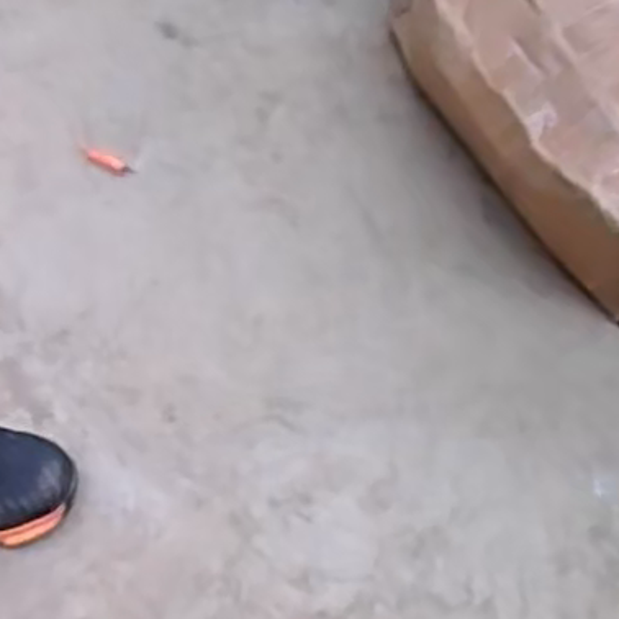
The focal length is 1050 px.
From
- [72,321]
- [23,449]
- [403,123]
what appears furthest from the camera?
[403,123]

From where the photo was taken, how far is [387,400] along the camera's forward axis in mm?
967

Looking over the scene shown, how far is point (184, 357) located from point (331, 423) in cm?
15.1

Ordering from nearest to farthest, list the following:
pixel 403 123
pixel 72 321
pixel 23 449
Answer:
pixel 23 449
pixel 72 321
pixel 403 123

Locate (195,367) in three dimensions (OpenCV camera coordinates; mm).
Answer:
(-106, 54, 978)

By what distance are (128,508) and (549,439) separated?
0.387 m

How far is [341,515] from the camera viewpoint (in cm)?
93.1

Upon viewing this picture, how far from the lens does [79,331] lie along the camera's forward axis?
3.289 ft

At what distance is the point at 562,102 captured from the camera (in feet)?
2.972

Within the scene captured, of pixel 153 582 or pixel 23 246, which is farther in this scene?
pixel 23 246

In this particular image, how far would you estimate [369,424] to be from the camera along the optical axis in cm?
95.8

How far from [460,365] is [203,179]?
32.5 centimetres

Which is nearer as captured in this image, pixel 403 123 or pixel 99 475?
pixel 99 475

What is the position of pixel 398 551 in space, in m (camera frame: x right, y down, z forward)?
(0.077, 0.210, 0.922)

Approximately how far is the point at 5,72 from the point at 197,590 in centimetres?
59.1

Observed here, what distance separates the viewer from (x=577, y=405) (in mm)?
988

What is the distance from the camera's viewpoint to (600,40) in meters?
0.919

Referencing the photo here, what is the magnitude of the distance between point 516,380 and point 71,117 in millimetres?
532

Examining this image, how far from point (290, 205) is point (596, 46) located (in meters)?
0.329

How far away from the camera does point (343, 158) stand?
1090mm

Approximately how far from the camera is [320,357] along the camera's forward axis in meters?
0.982

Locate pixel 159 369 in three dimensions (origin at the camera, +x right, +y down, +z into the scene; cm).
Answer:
(-14.1, 5.6, 98.1)

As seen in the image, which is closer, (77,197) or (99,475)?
(99,475)
